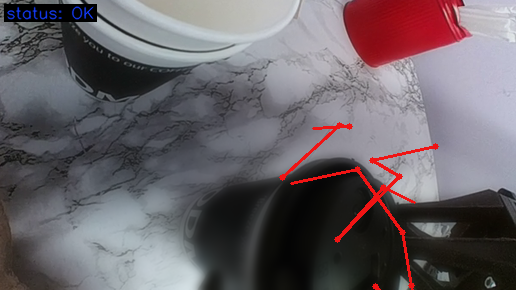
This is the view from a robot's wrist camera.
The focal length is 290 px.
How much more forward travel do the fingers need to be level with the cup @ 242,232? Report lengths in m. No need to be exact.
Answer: 0.02 m
